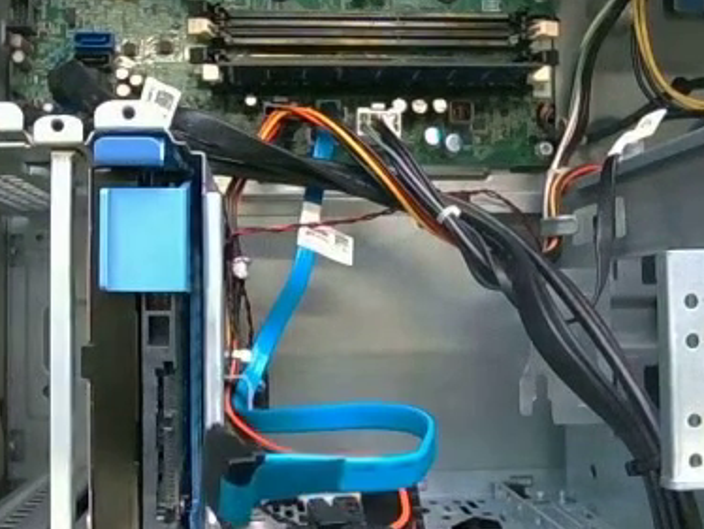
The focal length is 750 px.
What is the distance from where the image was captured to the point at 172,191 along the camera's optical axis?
0.185 m

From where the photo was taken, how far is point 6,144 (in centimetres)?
19.4

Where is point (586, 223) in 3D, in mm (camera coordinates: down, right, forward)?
(-17, 94, 310)

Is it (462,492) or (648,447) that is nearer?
(648,447)

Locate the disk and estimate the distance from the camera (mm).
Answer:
(144, 381), 187 mm

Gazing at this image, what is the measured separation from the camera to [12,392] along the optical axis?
0.321 meters

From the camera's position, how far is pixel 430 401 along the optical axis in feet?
1.150

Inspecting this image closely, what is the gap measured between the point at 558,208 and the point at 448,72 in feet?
0.240

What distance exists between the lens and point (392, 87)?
1.072 feet

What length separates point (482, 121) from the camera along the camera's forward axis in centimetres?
34.2

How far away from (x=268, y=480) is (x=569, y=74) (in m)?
0.274

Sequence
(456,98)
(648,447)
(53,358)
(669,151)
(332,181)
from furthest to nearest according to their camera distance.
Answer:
(456,98), (332,181), (669,151), (648,447), (53,358)

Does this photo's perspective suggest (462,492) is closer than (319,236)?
No

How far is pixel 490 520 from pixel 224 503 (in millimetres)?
198

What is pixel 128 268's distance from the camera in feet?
0.598

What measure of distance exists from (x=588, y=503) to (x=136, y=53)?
276 millimetres

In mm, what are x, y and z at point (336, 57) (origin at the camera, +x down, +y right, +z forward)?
(-93, -8, 337)

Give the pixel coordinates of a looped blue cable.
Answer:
(336, 475)

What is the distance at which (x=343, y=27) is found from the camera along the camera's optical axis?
1.082 ft
